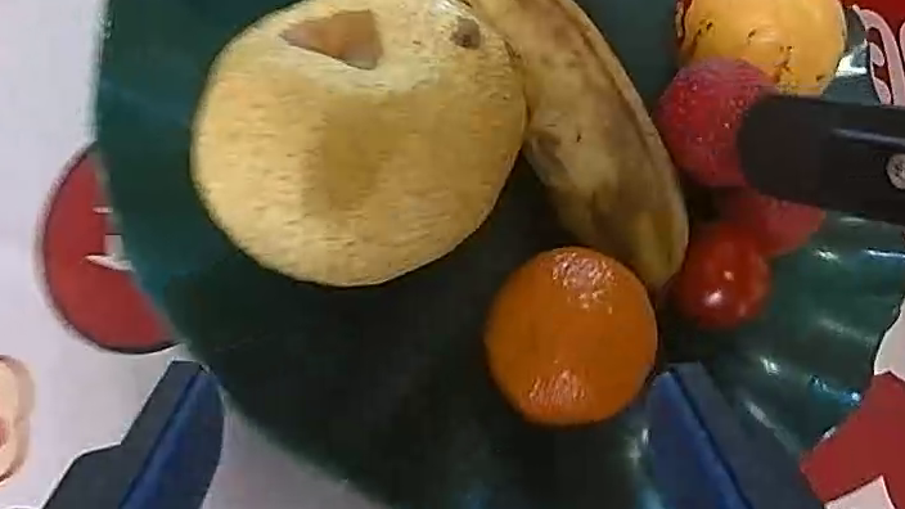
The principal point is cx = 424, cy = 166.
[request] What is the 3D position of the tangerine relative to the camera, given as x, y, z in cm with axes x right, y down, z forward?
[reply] (3.1, 3.4, 16.5)
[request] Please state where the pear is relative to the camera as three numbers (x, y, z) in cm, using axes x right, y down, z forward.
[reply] (-1.3, -0.7, 14.8)
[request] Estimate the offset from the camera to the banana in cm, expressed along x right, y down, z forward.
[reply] (3.5, -2.3, 18.9)
